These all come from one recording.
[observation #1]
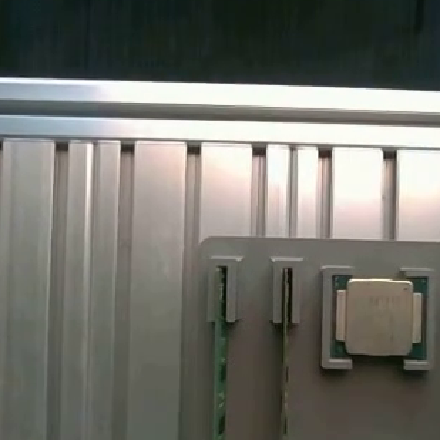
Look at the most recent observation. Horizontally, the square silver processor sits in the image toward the right.
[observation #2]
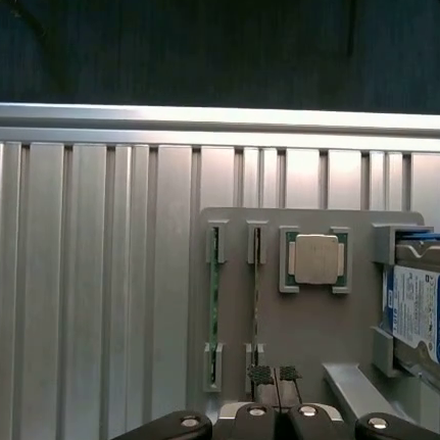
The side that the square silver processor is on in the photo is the right.
